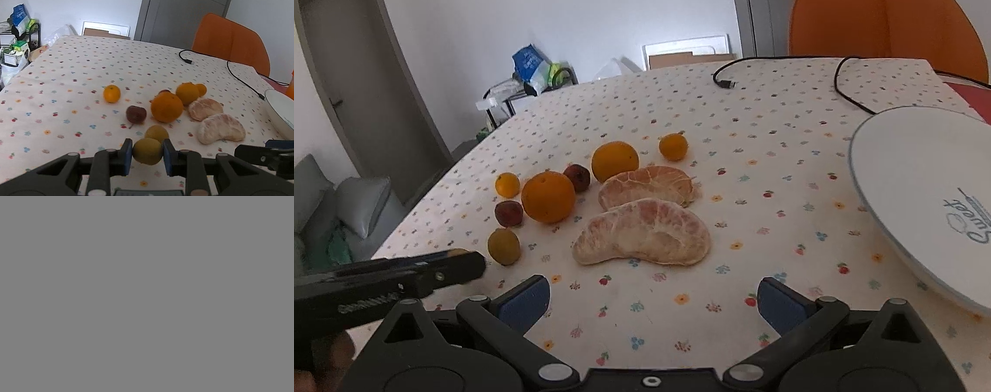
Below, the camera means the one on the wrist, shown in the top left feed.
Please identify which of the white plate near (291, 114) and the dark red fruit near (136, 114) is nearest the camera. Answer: the dark red fruit
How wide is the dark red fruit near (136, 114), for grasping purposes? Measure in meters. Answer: roughly 0.026 m
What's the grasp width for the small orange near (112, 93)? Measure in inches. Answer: roughly 1.0 in
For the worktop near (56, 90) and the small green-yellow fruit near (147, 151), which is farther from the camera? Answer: the worktop
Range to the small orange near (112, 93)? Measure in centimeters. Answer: roughly 23.8 cm
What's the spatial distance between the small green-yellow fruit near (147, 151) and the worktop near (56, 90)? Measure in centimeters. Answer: roughly 18.2 cm
